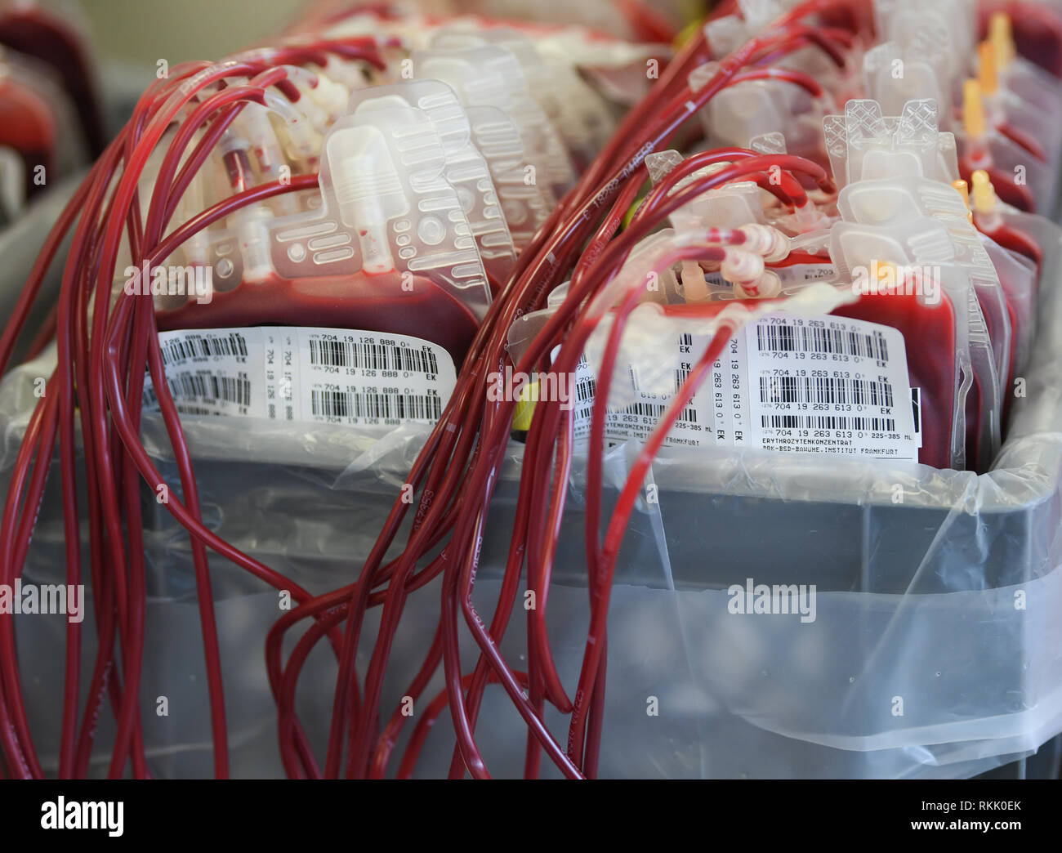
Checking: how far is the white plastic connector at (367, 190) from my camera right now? It's roughly 42 centimetres from the lens.
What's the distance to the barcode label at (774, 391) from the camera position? 41 centimetres from the camera.
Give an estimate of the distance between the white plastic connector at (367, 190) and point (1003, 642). Close to 23 centimetres.
